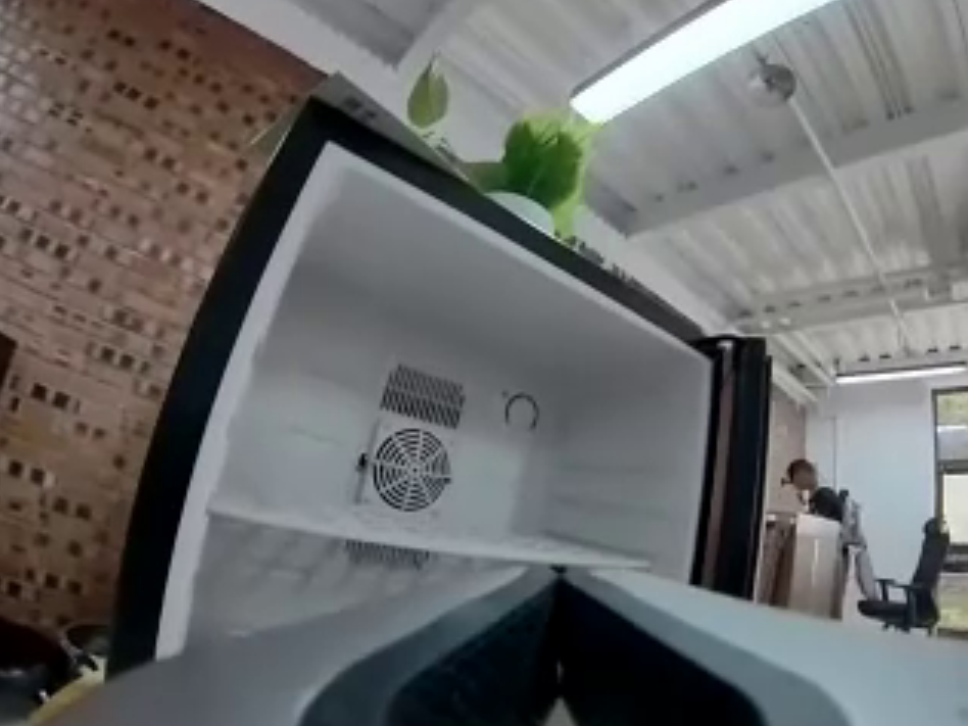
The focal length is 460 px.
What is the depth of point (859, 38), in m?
1.49
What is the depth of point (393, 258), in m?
0.32
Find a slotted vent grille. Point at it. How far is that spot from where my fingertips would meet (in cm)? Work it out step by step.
Where the fingertips would meet: at (577, 556), depth ≈ 11.0 cm
Slotted vent grille: at (418, 393), depth ≈ 45.3 cm
Forward = object depth − fingertip depth = 45.3 − 11.0 = 34.3 cm
Right of the fingertips ≈ -13.5 cm
Down from the fingertips ≈ -0.3 cm
Straight-line distance = √(forward² + right² + down²) = √(34.3² + (-13.5)² + (-0.3)²) = 36.9 cm
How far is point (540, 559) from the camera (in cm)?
32.3
